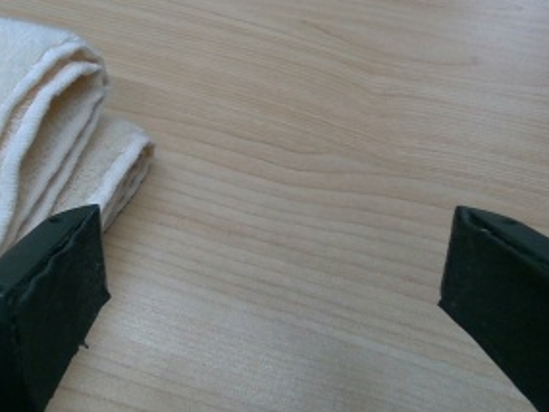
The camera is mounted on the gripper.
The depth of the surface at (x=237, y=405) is 13 centimeters.
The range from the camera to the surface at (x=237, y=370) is 13 centimeters.
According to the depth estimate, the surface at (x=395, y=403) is 13 centimeters from the camera.
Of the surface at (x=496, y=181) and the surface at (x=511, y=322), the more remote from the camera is the surface at (x=496, y=181).
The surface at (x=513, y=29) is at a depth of 25 centimeters.
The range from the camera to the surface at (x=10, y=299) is 6 centimeters.
